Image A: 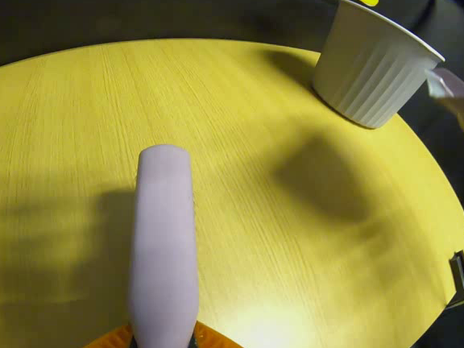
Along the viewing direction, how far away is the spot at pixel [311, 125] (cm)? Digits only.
28.9
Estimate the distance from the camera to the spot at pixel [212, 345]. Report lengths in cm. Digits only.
9.5
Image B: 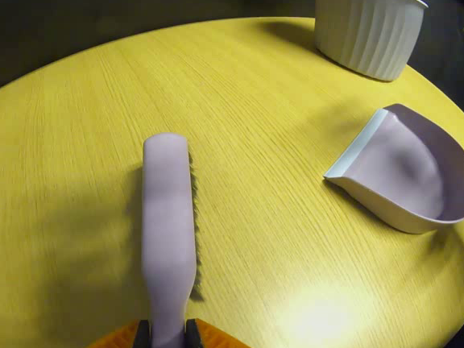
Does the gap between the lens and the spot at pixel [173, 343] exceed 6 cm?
yes
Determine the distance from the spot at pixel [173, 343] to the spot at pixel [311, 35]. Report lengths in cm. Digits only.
50.4
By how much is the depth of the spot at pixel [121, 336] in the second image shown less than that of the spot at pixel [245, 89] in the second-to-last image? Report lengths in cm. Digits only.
20.4
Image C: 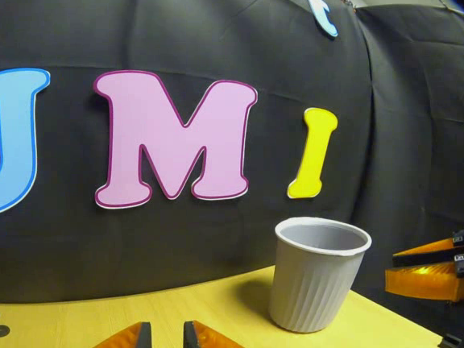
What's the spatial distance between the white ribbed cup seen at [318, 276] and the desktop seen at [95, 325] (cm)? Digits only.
43.1
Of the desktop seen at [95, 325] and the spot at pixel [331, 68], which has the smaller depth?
desktop seen at [95, 325]
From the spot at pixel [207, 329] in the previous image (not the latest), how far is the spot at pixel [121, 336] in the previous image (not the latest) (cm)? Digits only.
4.5
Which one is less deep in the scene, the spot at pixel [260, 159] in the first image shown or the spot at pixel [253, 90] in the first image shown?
spot at pixel [260, 159] in the first image shown
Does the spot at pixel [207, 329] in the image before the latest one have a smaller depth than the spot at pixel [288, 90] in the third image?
yes
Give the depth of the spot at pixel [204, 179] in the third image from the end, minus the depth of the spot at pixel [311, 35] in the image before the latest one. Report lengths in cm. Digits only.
-18.5
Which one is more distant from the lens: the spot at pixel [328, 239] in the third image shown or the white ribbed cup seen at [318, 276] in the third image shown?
spot at pixel [328, 239] in the third image shown
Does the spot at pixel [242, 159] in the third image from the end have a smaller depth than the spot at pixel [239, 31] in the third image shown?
yes
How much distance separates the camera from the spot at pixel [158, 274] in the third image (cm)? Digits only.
46.5
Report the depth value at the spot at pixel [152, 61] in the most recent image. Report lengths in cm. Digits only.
34.9
